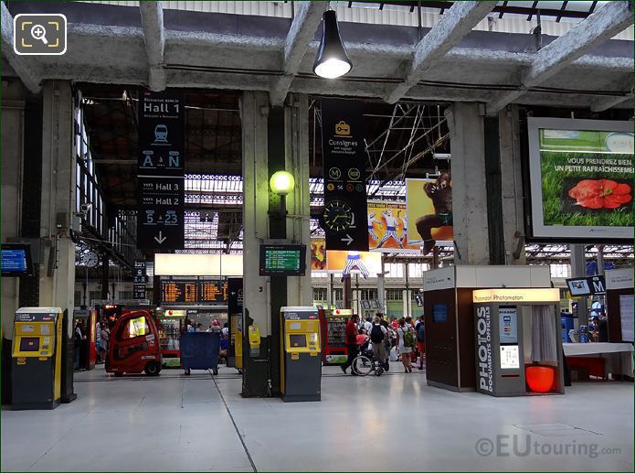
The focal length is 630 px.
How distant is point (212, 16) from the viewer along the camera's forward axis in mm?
10117

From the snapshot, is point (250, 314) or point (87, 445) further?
point (250, 314)

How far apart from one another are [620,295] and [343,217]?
7.38m

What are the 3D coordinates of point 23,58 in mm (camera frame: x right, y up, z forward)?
(-4683, 2836, 10102)

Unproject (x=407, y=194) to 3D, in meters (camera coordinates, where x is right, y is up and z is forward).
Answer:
(2.45, 1.14, 17.17)

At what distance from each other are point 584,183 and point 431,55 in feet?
14.9

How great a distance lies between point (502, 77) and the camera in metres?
11.8

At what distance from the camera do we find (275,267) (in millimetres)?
11234

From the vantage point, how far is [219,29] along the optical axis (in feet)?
33.2

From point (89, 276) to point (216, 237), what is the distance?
1186cm

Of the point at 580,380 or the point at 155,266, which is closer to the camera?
the point at 580,380

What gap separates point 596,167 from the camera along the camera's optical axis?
12.6m

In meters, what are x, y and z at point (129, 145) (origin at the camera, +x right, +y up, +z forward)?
(-6.35, 3.05, 21.41)

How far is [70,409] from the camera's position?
1024 cm

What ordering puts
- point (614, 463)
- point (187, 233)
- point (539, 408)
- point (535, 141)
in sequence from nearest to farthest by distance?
point (614, 463), point (539, 408), point (535, 141), point (187, 233)

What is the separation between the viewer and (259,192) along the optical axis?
38.6ft

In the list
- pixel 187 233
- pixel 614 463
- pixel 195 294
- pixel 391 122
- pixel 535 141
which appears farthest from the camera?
pixel 187 233

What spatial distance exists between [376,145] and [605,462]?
1663 centimetres

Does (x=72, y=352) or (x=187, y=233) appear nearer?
(x=72, y=352)

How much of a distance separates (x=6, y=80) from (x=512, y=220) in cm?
978

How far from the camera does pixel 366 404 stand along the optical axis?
34.6 feet

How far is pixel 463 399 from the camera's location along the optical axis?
10984mm

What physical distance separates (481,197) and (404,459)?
7462mm
